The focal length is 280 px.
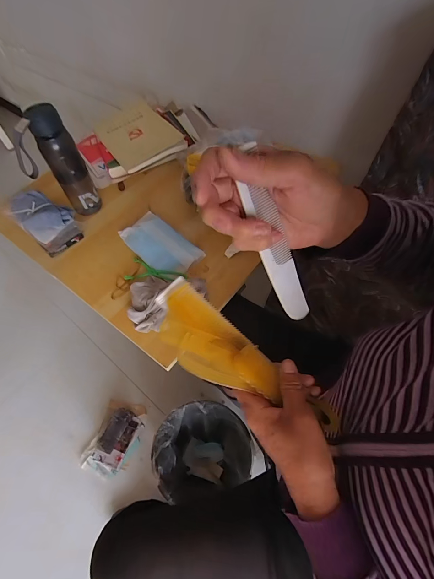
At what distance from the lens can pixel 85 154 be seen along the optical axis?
850 millimetres

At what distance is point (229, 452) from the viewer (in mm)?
718

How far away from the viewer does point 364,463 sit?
0.235 metres

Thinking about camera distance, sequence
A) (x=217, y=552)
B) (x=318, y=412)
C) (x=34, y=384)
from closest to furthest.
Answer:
(x=318, y=412)
(x=217, y=552)
(x=34, y=384)

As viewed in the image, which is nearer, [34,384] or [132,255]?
[132,255]

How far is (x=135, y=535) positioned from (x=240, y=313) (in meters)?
0.462

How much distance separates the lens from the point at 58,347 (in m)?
1.020

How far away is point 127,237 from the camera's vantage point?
64.3 centimetres

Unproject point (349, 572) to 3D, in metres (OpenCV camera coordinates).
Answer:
(0.100, 0.216, 0.202)

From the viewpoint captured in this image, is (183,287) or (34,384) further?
(34,384)

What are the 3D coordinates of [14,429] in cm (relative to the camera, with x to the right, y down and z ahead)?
(-69.6, 48.2, 87.2)

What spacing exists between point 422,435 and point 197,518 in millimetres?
408

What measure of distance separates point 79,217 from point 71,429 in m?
0.708

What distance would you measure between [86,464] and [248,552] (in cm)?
65.2

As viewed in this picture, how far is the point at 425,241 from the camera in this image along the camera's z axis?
0.322m

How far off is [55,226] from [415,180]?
0.775 meters

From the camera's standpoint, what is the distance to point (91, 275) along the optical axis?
23.41 inches

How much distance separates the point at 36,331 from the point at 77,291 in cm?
68.3

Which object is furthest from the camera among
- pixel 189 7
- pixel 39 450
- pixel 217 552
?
pixel 39 450

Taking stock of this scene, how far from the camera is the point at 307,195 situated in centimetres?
21.3

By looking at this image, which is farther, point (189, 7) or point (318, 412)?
point (189, 7)

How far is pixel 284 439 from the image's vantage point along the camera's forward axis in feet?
0.805

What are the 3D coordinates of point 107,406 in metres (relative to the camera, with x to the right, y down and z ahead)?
(-0.393, 0.420, 0.937)
